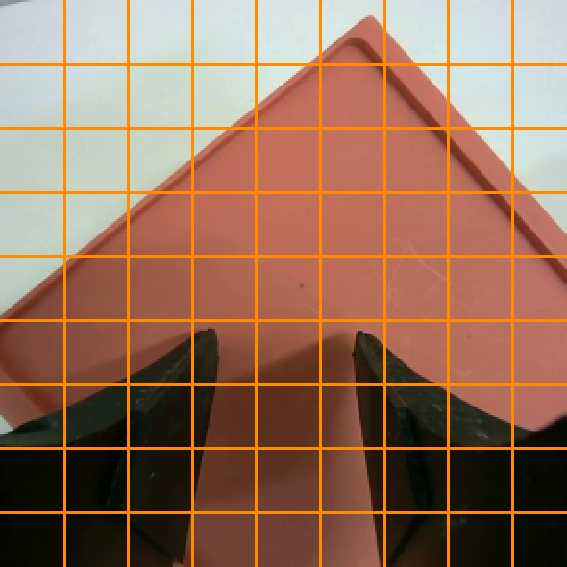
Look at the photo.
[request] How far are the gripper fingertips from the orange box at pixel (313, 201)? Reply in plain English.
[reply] Roughly 5.0 centimeters.
